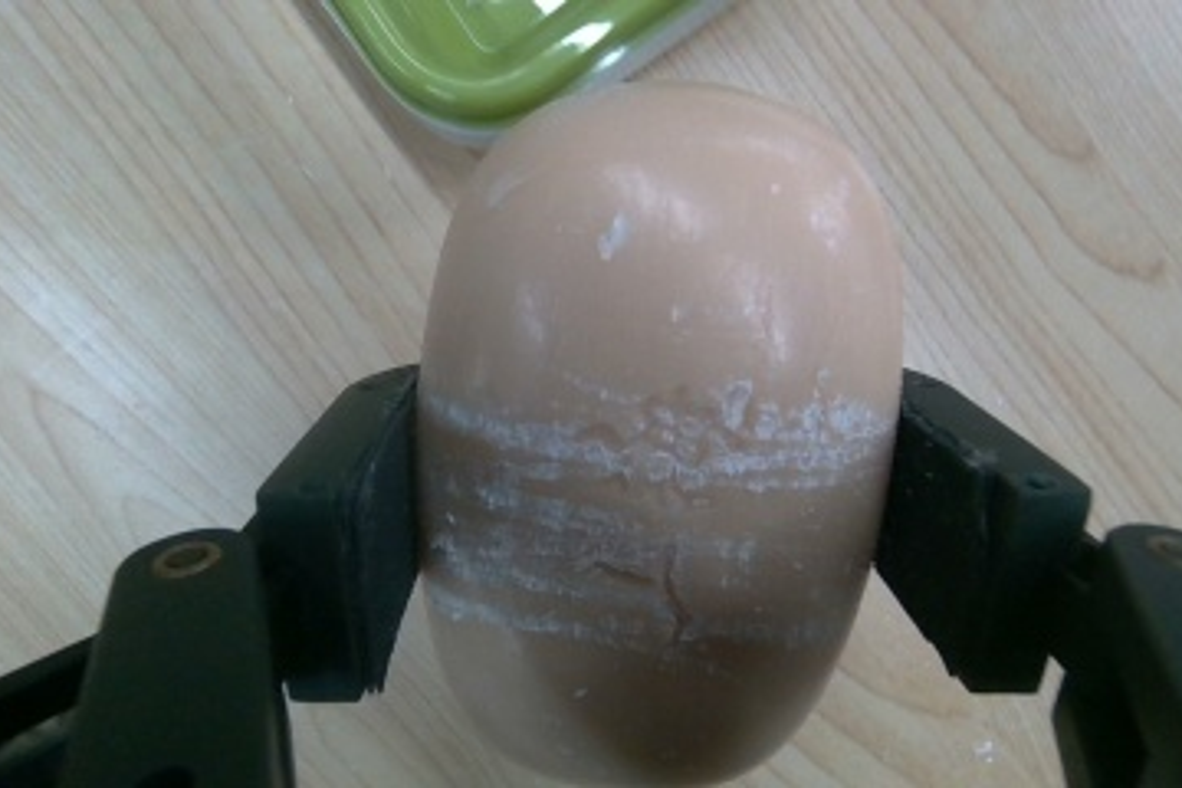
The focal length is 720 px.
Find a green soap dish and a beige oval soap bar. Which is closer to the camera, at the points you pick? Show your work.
Green soap dish: pixel (471, 57), depth ≈ 12.7 cm
Beige oval soap bar: pixel (661, 395), depth ≈ 7.3 cm
Comparison: 7.3 < 12.7
Answer: beige oval soap bar
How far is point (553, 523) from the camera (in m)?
0.08
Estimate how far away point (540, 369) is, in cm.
7.5
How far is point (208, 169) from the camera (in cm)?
15.4
